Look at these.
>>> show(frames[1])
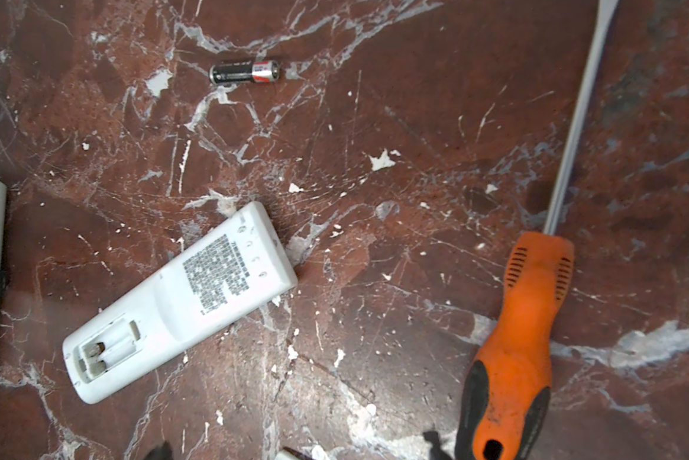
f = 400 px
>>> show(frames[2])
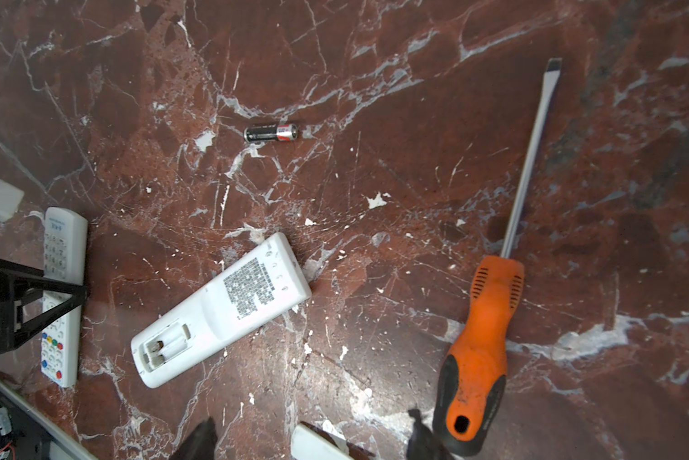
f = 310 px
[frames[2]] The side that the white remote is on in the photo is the left.
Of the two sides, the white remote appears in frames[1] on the left.
